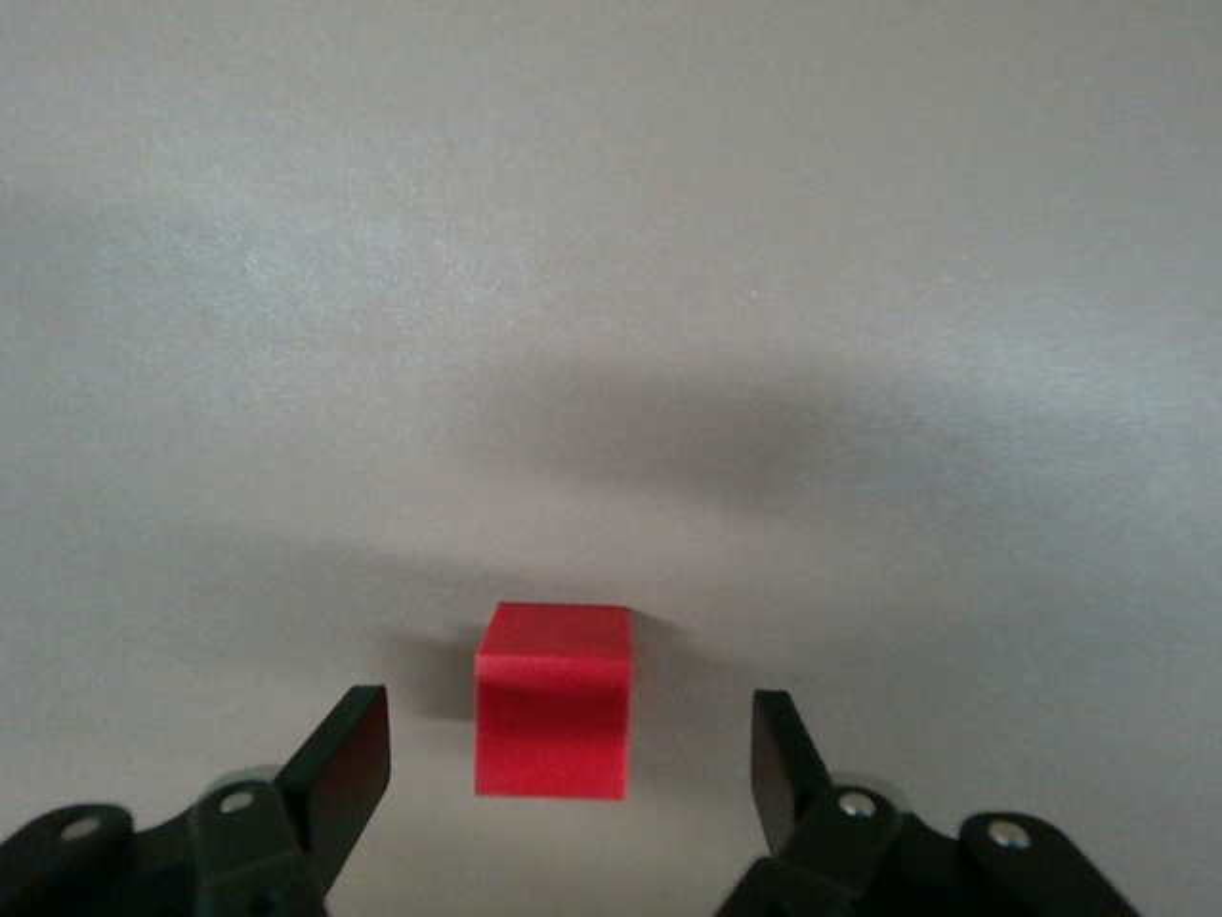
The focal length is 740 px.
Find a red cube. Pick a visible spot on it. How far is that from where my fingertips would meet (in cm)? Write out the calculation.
Where the fingertips would meet: at (570, 746), depth ≈ 16.4 cm
Red cube: at (554, 700), depth ≈ 15.2 cm
Forward = object depth - fingertip depth = 15.2 - 16.4 = -1.2 cm
Right of the fingertips ≈ -0.2 cm
Down from the fingertips ≈ -1.4 cm
Total distance = √(forward² + right² + down²) = √((-1.2)² + (-0.2)² + (-1.4)²) = 1.9 cm
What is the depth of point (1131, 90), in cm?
17.1
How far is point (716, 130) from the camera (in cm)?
17.2
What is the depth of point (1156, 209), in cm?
17.4
